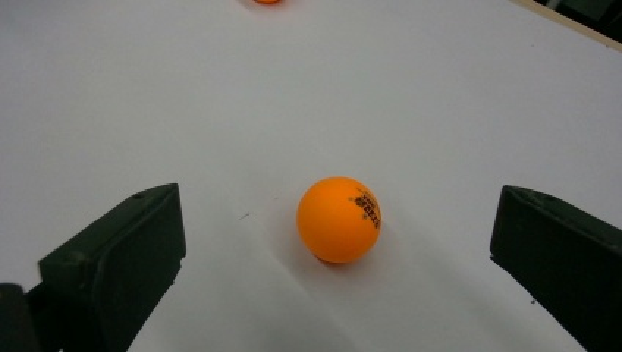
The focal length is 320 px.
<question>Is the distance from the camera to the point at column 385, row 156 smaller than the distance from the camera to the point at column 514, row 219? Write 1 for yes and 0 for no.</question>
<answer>0</answer>
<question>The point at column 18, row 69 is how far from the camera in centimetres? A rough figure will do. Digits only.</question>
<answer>21</answer>
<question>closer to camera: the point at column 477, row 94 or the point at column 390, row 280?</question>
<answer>point at column 390, row 280</answer>
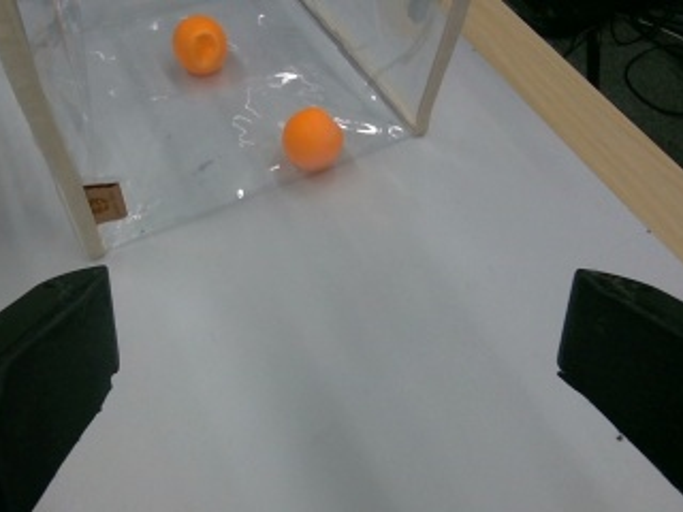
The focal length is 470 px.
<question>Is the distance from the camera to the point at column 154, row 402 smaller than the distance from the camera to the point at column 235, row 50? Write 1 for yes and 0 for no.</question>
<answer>1</answer>
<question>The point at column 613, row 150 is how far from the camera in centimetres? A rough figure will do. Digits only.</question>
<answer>40</answer>
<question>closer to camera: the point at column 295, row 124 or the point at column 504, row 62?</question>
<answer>point at column 295, row 124</answer>
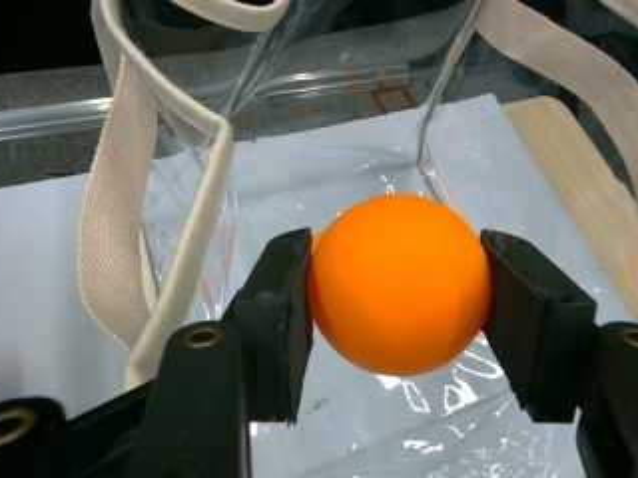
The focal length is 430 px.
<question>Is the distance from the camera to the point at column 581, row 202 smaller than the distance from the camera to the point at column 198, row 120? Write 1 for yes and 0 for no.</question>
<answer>0</answer>
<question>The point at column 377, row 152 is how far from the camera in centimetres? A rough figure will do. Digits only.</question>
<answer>38</answer>
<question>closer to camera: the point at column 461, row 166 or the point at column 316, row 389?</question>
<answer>point at column 316, row 389</answer>
